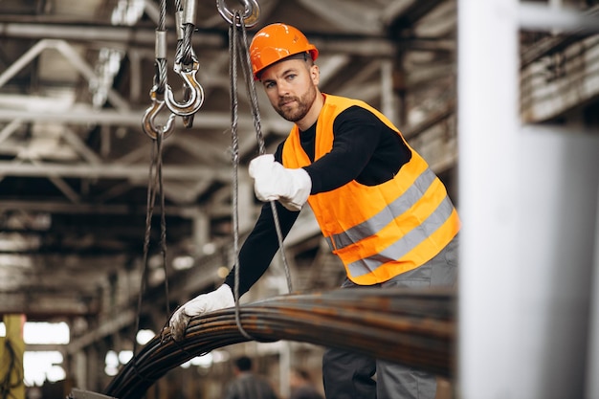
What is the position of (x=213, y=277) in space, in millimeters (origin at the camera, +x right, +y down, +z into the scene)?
(-2310, 2091, 23594)

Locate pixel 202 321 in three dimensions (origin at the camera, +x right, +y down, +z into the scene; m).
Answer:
(-0.37, 0.46, 3.30)

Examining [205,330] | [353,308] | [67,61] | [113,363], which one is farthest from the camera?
[113,363]

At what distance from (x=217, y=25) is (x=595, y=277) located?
12.5m

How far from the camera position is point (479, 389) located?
1666mm

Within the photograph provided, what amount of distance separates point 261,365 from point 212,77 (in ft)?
31.1

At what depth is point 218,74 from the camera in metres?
16.4

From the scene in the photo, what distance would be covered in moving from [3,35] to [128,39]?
6.03ft

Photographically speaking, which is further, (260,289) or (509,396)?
(260,289)

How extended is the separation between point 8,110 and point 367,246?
1480cm

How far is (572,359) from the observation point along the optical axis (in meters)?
1.74

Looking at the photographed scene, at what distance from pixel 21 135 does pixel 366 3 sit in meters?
10.7

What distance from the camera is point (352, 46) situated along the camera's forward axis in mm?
14023

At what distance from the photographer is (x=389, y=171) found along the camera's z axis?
3.38 meters

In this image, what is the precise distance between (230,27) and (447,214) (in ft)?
3.75

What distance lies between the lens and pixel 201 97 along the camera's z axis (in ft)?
12.0

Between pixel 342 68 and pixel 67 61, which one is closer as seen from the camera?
pixel 342 68

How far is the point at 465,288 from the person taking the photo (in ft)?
5.55

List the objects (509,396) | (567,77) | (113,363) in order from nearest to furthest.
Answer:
(509,396), (567,77), (113,363)

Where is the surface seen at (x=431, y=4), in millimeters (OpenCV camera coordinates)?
(2095, -3108, 13930)

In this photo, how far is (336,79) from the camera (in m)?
16.4

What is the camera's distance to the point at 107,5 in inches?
634

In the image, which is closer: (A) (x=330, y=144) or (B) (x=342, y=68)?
(A) (x=330, y=144)
